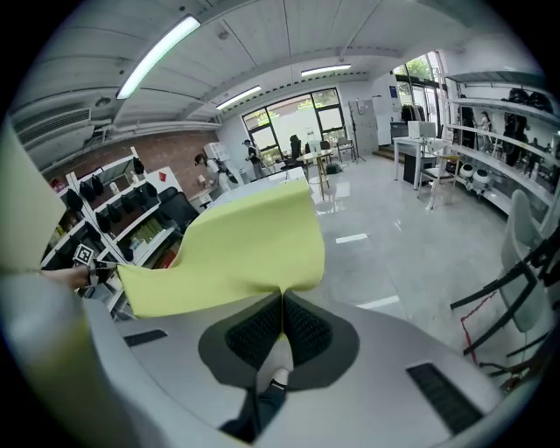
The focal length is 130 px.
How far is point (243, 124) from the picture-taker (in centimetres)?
381.6

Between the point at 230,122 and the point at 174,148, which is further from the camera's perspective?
the point at 230,122

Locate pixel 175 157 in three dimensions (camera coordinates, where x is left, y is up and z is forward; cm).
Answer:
(263.5, 164.6, 233.5)

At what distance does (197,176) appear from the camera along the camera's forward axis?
3014 millimetres

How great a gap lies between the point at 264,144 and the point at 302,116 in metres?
1.698

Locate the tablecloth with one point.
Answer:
(236, 248)

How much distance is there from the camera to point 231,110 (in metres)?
3.411

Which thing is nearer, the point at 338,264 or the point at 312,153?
the point at 338,264

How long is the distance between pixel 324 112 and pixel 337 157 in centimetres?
172.6

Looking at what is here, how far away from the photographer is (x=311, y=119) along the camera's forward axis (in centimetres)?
380.4

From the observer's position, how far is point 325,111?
3.612m

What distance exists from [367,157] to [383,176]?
2015 millimetres

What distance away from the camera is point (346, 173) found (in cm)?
283.6

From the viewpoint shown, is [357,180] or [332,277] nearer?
[332,277]

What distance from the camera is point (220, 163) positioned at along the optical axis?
2.644 meters

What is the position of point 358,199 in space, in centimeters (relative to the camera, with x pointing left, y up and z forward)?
(-107.8, 43.2, 182.5)

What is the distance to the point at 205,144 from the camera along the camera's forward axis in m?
3.344

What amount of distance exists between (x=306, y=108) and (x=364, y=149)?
8.002 ft
